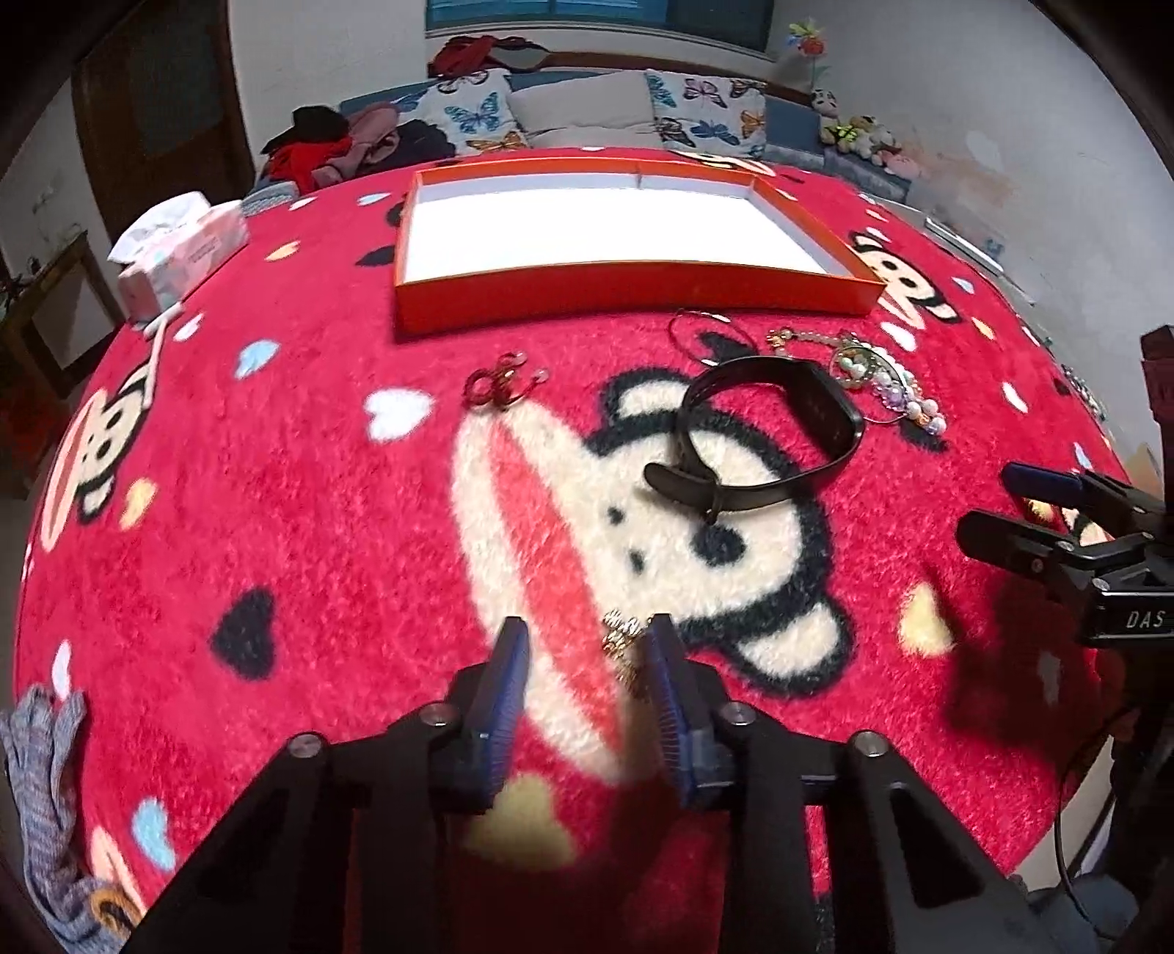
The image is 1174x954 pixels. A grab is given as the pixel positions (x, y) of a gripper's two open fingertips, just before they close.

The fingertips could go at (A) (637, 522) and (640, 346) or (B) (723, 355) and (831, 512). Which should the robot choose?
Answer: B

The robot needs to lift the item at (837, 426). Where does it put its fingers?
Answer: [[697, 360], [798, 523]]

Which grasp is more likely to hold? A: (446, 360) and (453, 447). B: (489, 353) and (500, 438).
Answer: B

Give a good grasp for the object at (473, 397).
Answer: [[489, 363], [495, 424]]

